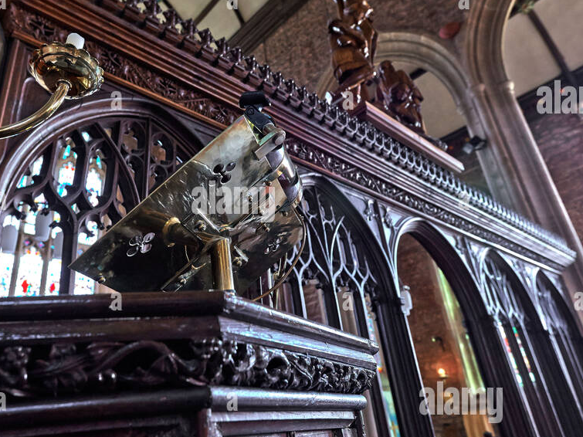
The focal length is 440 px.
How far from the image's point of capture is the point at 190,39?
2.23 metres

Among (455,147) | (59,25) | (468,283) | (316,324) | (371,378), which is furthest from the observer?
(455,147)

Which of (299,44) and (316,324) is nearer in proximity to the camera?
(316,324)

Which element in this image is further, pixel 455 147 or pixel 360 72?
pixel 455 147

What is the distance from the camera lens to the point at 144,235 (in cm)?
87

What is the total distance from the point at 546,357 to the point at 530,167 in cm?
244

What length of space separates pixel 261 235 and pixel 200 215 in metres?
0.22

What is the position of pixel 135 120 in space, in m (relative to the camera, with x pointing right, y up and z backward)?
(-0.72, 0.45, -1.97)

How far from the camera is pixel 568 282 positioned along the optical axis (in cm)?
515

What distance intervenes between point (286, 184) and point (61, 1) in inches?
55.6

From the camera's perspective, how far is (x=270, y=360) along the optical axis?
0.56m

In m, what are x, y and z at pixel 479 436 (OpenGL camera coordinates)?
(3.20, -3.79, -7.99)

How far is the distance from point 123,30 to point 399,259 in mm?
8534

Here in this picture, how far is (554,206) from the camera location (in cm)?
551

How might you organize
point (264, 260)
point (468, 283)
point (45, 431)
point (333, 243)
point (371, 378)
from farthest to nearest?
point (468, 283) > point (333, 243) > point (264, 260) > point (371, 378) > point (45, 431)

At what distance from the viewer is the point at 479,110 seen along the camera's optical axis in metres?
6.20

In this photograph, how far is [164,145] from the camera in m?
2.08

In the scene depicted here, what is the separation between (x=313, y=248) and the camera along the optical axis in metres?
2.57

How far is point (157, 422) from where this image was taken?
46cm

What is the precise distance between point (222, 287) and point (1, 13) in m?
1.58

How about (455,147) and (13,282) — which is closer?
(13,282)

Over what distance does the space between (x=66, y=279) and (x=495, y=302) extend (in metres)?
3.41

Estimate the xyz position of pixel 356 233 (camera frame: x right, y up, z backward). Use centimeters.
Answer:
(41, -11, -300)
